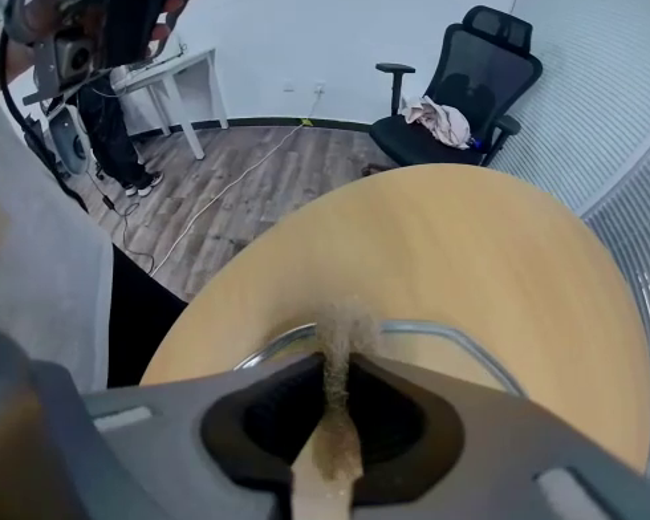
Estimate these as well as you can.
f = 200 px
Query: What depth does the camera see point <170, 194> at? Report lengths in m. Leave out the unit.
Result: 1.24
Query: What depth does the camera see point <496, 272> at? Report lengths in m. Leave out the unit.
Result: 0.18
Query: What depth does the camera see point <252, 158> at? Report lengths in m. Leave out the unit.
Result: 1.41
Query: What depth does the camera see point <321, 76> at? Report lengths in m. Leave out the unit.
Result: 1.26
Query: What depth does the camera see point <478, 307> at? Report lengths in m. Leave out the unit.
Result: 0.16
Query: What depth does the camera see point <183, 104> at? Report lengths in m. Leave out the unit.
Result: 1.45
